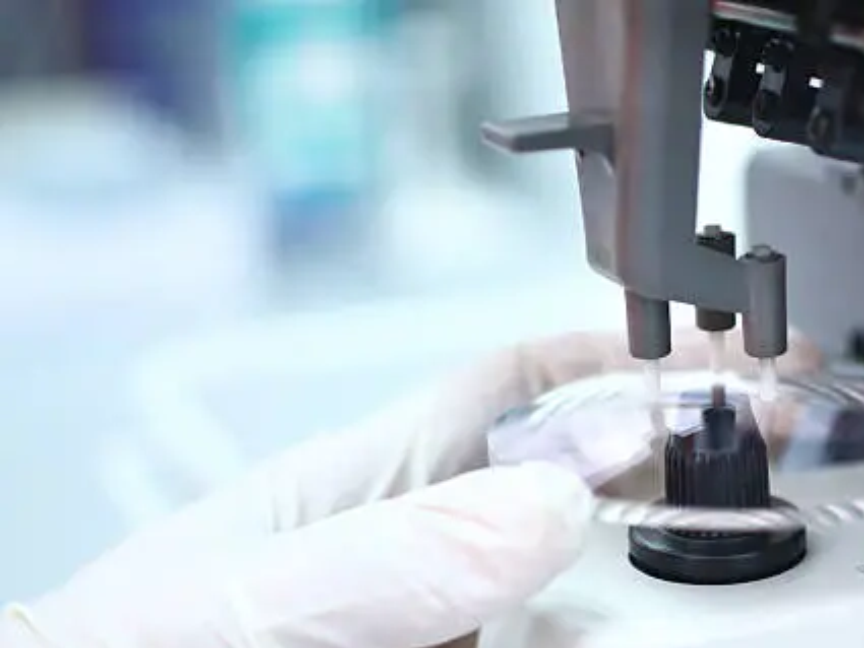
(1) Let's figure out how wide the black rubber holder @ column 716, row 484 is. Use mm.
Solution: 24 millimeters
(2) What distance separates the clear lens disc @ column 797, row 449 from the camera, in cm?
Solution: 36.5 centimeters
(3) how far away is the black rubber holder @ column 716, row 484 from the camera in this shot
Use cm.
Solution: 34.0 centimeters
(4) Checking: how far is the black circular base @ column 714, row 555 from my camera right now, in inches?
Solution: 13.3 inches
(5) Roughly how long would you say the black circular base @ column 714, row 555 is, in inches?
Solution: 0.9 inches
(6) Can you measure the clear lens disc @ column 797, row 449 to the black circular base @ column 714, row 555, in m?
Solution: 0.033 meters
